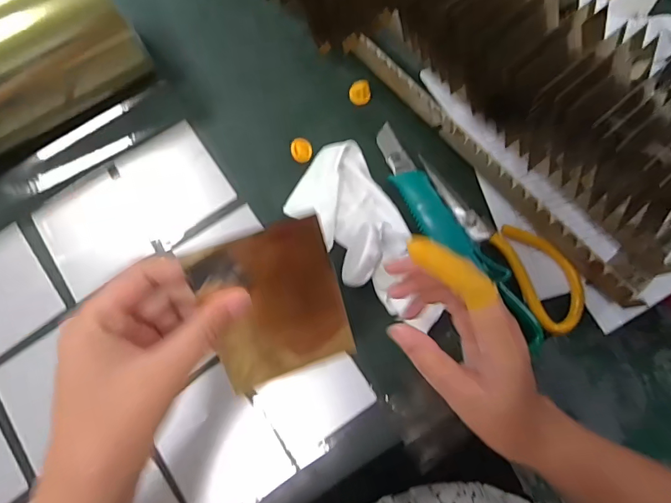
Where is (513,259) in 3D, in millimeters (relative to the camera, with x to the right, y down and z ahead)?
(155, 6, 359)

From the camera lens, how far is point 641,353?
1000 mm

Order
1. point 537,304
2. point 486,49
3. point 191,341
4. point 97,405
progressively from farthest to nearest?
point 537,304
point 486,49
point 191,341
point 97,405

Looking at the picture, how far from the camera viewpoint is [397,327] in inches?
9.86

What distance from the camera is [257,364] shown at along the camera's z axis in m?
0.44

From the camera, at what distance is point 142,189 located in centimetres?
40.3

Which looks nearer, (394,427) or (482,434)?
(482,434)

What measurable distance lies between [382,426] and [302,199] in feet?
0.67

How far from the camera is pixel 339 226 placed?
14.90 inches

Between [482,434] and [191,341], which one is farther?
[482,434]

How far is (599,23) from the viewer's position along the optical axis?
0.31m

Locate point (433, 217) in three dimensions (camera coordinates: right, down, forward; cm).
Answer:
(8.8, -3.1, 37.0)

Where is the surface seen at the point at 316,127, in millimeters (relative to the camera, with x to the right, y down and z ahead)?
(-19, -121, 399)

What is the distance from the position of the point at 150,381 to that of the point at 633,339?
3.755ft

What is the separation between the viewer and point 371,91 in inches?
15.86

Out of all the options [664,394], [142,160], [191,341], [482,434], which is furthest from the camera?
[664,394]

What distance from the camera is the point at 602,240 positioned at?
36.2cm

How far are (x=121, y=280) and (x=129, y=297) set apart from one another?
0.01 meters

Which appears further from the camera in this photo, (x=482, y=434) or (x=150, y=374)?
(x=482, y=434)

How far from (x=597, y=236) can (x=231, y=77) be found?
37.9 cm

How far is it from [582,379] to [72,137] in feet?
3.74

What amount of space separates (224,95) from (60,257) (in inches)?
8.48

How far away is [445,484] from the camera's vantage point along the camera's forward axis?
436mm
